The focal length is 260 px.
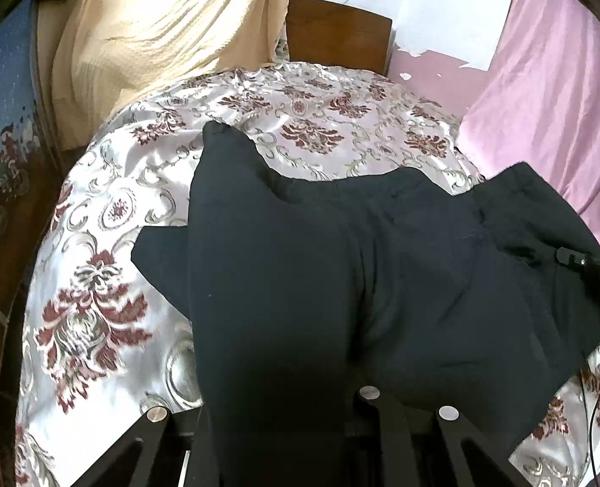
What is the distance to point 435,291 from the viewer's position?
0.441 feet

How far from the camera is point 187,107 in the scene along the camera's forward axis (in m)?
0.577

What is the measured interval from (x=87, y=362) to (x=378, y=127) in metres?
0.842

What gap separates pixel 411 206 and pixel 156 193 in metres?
0.337

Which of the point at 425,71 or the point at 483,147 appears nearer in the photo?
the point at 483,147

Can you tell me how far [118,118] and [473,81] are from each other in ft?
4.708

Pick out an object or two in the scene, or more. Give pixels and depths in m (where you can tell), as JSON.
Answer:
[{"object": "headboard", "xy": [340, 35]}, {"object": "dark garment", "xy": [305, 286]}, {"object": "shiny bedspread", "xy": [105, 235], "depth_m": 0.276}]

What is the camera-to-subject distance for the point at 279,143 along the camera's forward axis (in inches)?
21.25

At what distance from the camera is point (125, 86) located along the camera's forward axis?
2.442 ft

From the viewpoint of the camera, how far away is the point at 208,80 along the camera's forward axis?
790 mm

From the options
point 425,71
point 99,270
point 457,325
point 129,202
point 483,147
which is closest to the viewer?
point 457,325

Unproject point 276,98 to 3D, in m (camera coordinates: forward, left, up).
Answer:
(0.722, 0.071, 0.451)

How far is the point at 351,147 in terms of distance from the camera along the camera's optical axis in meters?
0.593

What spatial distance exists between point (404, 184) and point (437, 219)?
0.050 meters

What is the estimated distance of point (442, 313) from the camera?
127 millimetres

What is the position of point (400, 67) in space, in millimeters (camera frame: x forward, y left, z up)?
(1391, -663, 1219)

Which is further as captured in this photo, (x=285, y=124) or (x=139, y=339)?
(x=285, y=124)

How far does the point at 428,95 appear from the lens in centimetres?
122.5
